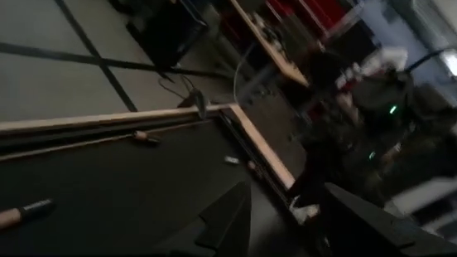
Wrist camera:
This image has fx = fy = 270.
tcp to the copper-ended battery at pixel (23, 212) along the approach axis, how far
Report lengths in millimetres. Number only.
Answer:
116
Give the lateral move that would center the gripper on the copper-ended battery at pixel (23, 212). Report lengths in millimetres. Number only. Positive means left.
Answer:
+233
